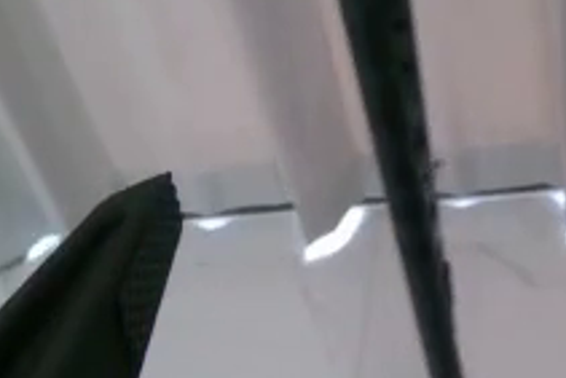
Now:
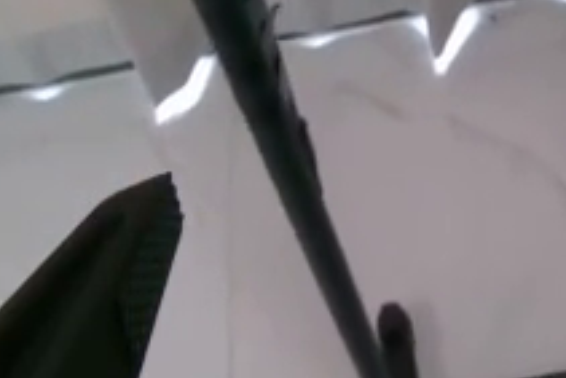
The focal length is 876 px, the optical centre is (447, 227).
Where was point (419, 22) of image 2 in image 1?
[558, 196]
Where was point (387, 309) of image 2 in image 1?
out of view
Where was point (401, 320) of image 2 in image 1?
out of view
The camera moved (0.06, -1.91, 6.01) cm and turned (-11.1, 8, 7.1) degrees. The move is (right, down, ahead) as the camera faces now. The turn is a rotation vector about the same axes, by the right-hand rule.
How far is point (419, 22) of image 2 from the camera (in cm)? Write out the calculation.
Same point in image 1: (558, 196)
Lens distortion: small
Corrected for the turn = (558, 196) rotated by (11.1, -8, -7.1) degrees = (421, 18)
Disparity in y = 18 − 22 = -4 px, too small to triangulate
Depth ≈ 132.5 cm
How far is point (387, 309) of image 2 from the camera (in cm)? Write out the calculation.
Same point in image 1: out of view, so can't triangulate
Depth ≈ 102.4 cm
